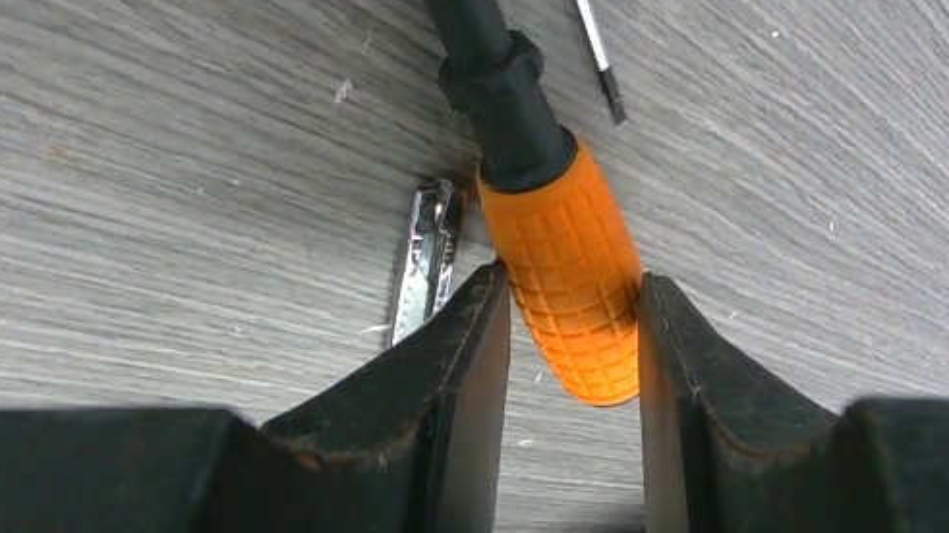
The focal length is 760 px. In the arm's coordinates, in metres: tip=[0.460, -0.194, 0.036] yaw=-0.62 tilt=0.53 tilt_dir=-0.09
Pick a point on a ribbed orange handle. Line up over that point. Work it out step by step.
Ribbed orange handle: at (563, 242)
Where the gripper would land: (567, 284)
Gap right in the image ≈ -0.004 m
Gap up in the image ≈ 0.016 m
Image right, in the arm's axes = (cos(yaw), sin(yaw)) = (cos(-0.62), sin(-0.62)) = (0.814, -0.581)
Image up, in the arm's axes = (-sin(yaw), cos(yaw)) = (0.581, 0.814)
Move = gap right × image right + gap up × image up = -0.004 × (0.814, -0.581) + 0.016 × (0.581, 0.814) = (0.006, 0.015) m
Target = tip + move = (0.460, -0.194) + (0.006, 0.015) = (0.466, -0.179) m
Distance to move = √(0.006² + 0.015²) = 0.016 m
Lined up to begin with (within 0.02 m)? 0.016 < 0.02, so yes
